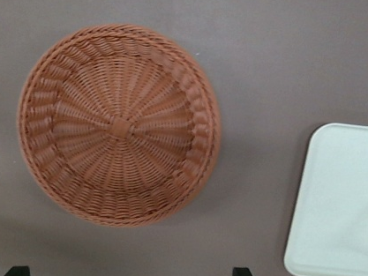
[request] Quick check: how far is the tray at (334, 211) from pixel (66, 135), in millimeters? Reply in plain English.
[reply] The real-world distance between the tray at (334, 211) and pixel (66, 135) is approximately 448 millimeters.
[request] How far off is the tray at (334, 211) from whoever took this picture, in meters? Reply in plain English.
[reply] The range from the camera to the tray at (334, 211) is 0.567 meters.
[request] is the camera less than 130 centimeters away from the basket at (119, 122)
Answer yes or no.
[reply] yes
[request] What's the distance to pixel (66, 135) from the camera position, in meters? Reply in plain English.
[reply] Looking through the camera, pixel (66, 135) is about 0.528 meters away.
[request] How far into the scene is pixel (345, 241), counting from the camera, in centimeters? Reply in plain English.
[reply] From the lens, pixel (345, 241) is about 57.8 centimeters away.
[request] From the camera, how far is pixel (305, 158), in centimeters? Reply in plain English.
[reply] The camera is separated from pixel (305, 158) by 55.1 centimeters.
